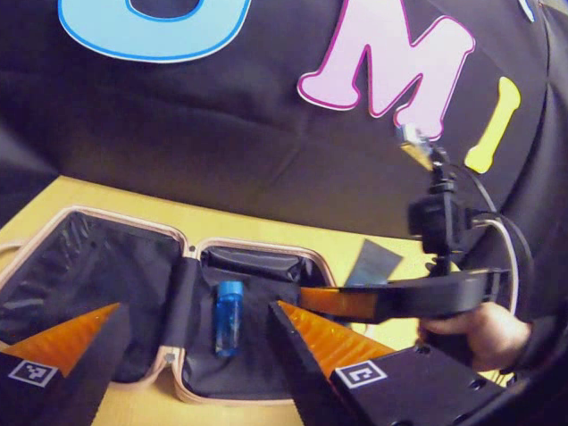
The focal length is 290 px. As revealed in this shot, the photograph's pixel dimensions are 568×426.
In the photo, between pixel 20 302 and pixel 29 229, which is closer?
pixel 20 302

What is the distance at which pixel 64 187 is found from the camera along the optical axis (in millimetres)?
507

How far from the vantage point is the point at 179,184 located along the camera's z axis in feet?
1.828

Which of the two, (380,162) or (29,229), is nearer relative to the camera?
(29,229)

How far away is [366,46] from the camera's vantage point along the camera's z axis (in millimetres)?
401

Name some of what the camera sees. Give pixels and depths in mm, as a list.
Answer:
- blue bottle (226,314): 400 mm
- packet (375,264): 689 mm
- suitcase (75,213): 386 mm

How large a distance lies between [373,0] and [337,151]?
13.15 inches

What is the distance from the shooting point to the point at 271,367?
13.97 inches

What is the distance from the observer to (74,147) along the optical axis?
0.434 m

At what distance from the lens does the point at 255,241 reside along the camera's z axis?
490 mm

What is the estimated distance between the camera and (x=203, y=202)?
0.609m

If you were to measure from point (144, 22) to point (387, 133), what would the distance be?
0.490 m

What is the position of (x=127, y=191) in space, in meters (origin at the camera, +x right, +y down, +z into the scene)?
(-0.353, -0.050, 0.575)

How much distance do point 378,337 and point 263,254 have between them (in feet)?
0.976

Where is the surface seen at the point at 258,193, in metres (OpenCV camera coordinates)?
(-0.054, -0.047, 0.604)

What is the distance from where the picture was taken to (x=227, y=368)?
331 mm

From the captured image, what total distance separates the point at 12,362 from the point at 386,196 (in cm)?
71.3
